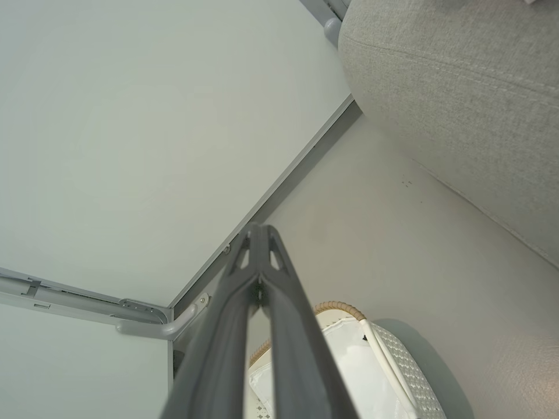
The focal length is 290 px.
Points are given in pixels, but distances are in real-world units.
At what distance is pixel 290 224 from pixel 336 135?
275mm

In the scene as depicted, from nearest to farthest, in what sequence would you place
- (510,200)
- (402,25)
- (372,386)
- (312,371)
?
(312,371) → (510,200) → (402,25) → (372,386)

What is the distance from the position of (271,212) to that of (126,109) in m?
0.486

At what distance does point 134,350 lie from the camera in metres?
0.756

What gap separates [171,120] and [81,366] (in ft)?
2.057

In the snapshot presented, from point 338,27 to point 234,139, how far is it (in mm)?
319

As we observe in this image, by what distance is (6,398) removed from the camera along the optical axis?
49.3 centimetres

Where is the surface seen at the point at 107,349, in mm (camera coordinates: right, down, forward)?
(-453, 372, 704)

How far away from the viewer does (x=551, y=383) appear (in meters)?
0.342

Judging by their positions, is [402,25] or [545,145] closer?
[545,145]

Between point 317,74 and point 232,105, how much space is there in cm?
20.4

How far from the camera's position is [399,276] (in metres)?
0.524

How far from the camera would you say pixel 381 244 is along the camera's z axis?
1.874 ft

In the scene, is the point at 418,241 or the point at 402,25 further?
the point at 418,241

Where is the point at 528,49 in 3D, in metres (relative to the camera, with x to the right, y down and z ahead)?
(0.145, -0.094, 0.173)

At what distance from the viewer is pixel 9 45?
0.442 metres

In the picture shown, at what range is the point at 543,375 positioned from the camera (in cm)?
34.9

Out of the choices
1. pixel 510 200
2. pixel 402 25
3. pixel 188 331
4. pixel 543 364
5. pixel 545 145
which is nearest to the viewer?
pixel 545 145

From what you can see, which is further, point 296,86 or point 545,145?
point 296,86

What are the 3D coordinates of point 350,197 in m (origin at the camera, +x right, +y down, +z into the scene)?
(0.162, -0.027, 0.679)

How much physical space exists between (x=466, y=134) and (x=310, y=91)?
19.43 inches

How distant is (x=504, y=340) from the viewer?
38.9cm

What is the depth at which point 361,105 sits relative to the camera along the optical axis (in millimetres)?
408
